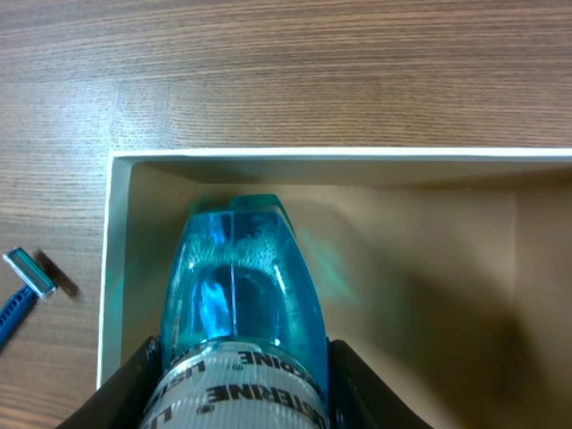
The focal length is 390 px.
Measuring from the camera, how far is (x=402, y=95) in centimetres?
23.0

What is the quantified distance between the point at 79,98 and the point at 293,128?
5.98 inches

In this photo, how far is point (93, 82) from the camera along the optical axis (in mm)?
256

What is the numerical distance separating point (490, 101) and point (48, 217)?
290 millimetres

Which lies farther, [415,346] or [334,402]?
[415,346]

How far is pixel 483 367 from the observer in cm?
21.9

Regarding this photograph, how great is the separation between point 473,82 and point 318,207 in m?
0.112

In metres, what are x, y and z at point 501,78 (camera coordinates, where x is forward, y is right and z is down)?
(0.224, 0.120, -0.076)

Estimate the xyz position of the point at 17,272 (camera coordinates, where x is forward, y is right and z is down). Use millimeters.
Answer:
(239, -177, 38)

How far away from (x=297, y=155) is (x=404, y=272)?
4.84 inches

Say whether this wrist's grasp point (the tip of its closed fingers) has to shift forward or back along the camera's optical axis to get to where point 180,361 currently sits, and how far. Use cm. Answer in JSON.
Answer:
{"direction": "back", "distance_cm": 2.0}

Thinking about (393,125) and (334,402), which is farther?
(393,125)

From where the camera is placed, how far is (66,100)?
258mm

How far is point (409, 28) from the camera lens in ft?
0.758

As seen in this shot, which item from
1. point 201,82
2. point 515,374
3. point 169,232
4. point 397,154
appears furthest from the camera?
point 201,82

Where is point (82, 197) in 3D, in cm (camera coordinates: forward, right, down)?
(25.4, -13.9, -1.2)

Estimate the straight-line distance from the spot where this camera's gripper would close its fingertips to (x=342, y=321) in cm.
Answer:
14.3

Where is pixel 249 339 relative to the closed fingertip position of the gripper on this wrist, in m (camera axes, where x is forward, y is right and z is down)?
(-0.017, 0.000, -0.009)

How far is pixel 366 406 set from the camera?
2.48 inches

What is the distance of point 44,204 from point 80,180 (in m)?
0.033

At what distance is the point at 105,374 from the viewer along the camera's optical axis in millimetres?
142

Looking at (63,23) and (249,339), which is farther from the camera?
(63,23)

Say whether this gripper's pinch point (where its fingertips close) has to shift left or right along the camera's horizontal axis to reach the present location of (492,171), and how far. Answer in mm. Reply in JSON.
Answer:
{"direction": "right", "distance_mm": 87}

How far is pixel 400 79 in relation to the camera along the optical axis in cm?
23.1

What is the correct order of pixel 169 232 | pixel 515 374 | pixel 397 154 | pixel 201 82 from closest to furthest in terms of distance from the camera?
pixel 397 154, pixel 169 232, pixel 515 374, pixel 201 82

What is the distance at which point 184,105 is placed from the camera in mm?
247

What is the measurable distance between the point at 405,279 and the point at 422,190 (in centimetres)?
5.2
